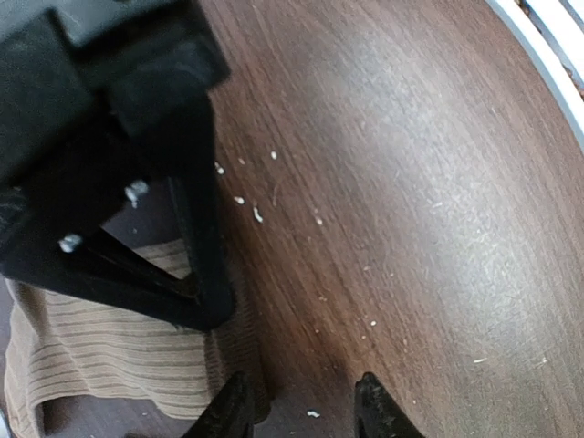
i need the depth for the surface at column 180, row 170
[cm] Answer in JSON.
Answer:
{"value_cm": 6.5}
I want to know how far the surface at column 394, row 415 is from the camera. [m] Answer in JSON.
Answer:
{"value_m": 0.065}
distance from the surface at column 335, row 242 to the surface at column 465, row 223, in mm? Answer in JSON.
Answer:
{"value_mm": 49}
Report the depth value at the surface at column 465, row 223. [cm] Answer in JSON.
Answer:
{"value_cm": 10.1}
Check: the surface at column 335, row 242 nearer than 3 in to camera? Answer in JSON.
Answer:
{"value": false}
